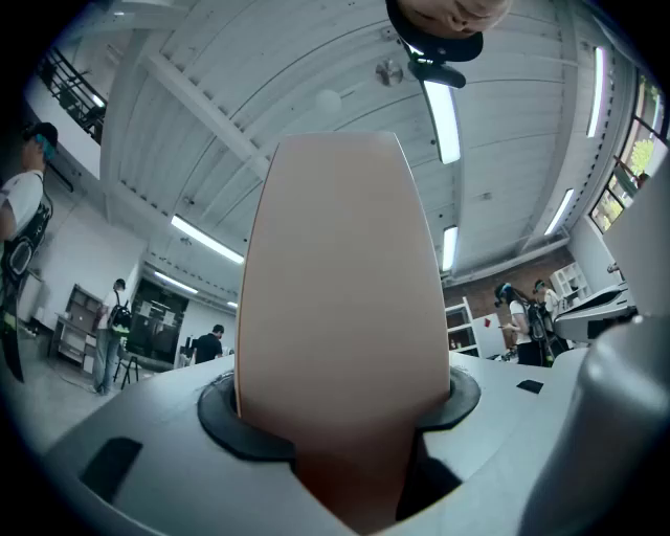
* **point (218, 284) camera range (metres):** 3.8
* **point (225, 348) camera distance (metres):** 3.6
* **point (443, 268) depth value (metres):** 2.6
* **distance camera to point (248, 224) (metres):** 2.2
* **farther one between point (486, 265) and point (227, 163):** point (486, 265)
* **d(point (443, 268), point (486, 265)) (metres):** 1.5
